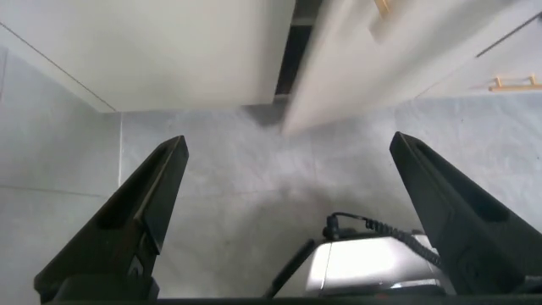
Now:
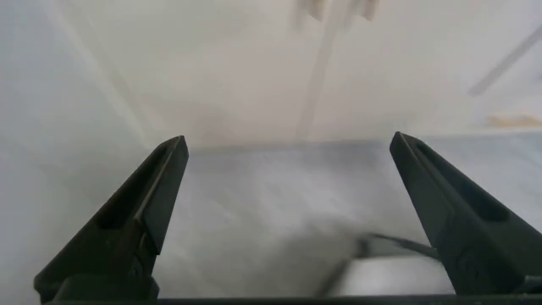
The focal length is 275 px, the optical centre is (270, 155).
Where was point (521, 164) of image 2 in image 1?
[512, 127]
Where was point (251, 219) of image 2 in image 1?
[221, 185]
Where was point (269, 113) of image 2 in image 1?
[232, 78]
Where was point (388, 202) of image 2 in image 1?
[366, 166]
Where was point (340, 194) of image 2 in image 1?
[316, 158]
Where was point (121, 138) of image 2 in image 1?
[53, 112]
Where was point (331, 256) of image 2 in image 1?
[303, 221]
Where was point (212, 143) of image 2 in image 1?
[171, 107]
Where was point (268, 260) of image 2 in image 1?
[238, 226]
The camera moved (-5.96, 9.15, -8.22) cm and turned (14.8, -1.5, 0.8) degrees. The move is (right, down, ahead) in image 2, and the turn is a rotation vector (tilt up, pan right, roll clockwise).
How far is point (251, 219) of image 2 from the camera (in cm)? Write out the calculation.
Same point in image 1: (221, 185)
Lens distortion: small
Corrected for the turn = (221, 185) rotated by (-14.8, 1.5, -0.8) degrees = (226, 261)
Shift in y = 261 - 219 = 42 px
Pixels from centre = 261 - 155 = 106 px
Depth = (focal length * move down - pixels from centre * move ahead) / shift = (275 * 9.15 - 106 * (-8.22)) / 42 = (2516.25 - (-871.32)) / 42 = 3387.57 / 42 = 80.7 cm
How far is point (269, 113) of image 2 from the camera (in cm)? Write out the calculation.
Same point in image 1: (232, 78)
Lens distortion: small
Corrected for the turn = (232, 78) rotated by (-14.8, 1.5, -0.8) degrees = (240, 152)
Shift in y = 152 - 113 = 39 px
Pixels from centre = 152 - 155 = -3 px
Depth = (focal length * move down - pixels from centre * move ahead) / shift = (275 * 9.15 - (-3) * (-8.22)) / 39 = (2516.25 - 24.66) / 39 = 2491.59 / 39 = 63.9 cm
